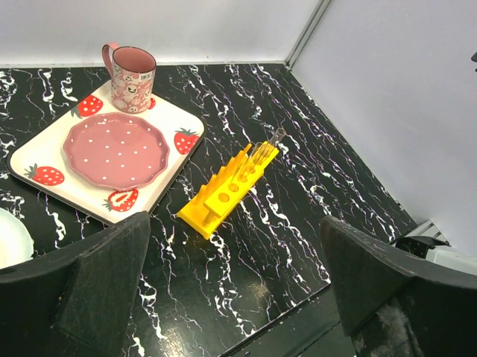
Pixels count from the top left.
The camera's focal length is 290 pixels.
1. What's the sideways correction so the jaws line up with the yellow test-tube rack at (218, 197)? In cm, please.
3.9 centimeters left
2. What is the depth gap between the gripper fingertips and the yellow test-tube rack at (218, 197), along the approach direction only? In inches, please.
9.4 inches
